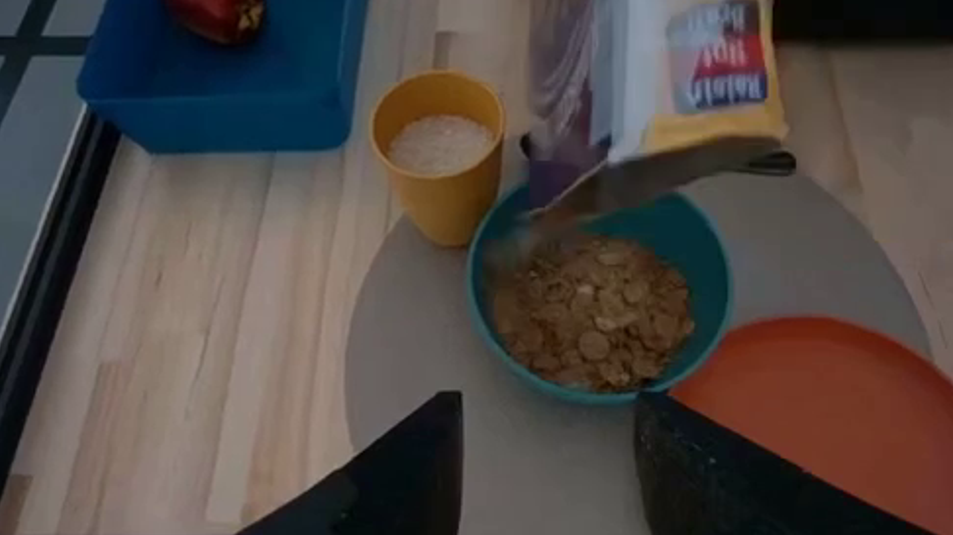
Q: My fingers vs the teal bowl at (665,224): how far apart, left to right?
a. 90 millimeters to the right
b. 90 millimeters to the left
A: a.
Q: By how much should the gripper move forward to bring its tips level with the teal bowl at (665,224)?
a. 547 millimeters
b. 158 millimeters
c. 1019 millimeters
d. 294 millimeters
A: d.
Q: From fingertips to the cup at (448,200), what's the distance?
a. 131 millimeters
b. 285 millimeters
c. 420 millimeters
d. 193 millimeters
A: b.
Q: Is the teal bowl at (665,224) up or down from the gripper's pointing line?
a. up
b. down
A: b.
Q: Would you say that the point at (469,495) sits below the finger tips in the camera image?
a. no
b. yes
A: b.
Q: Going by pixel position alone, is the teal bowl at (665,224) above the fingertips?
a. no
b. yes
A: b.
